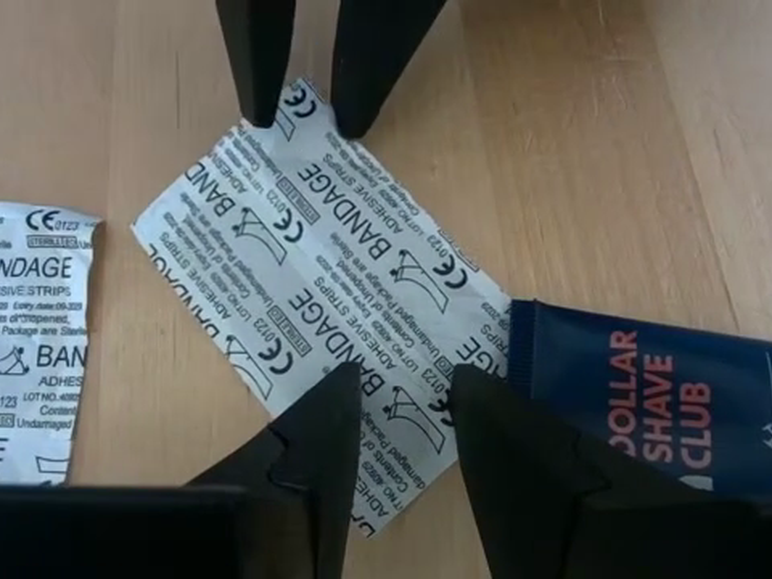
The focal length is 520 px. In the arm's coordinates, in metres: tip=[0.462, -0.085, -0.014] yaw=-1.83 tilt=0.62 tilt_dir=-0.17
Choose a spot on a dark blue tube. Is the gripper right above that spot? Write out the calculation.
Dark blue tube: at (674, 420)
Spot straight below the gripper: (406, 385)
Error right in the image ≈ 0.046 m
Error up in the image ≈ -0.009 m
Image right, in the arm's axes = (cos(yaw), sin(yaw)) = (cos(-1.83), sin(-1.83)) = (-0.256, -0.967)
Image up, in the arm's axes = (-sin(yaw), cos(yaw)) = (0.967, -0.256)
Move = error right × image right + error up × image up = 0.046 × (-0.256, -0.967) + (-0.009) × (0.967, -0.256) = (-0.020, -0.042) m
New position = tip + move = (0.462, -0.085) + (-0.020, -0.042) = (0.442, -0.127) m
Length of the move = √((-0.020)² + (-0.042)²) = 0.047 m
Lined up (within 0.02 m)? 0.047 ≥ 0.02, so no
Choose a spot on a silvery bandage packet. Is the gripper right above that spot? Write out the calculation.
Silvery bandage packet: at (324, 275)
Spot straight below the gripper: (406, 385)
Error right in the image ≈ -0.018 m
Error up in the image ≈ 0.023 m
Image right, in the arm's axes = (cos(yaw), sin(yaw)) = (cos(-1.83), sin(-1.83)) = (-0.256, -0.967)
Image up, in the arm's axes = (-sin(yaw), cos(yaw)) = (0.967, -0.256)
Move = error right × image right + error up × image up = -0.018 × (-0.256, -0.967) + 0.023 × (0.967, -0.256) = (0.027, 0.012) m
New position = tip + move = (0.462, -0.085) + (0.027, 0.012) = (0.489, -0.073) m
Length of the move = √(0.027² + 0.012²) = 0.030 m
Lined up (within 0.02 m)? 0.030 ≥ 0.02, so no
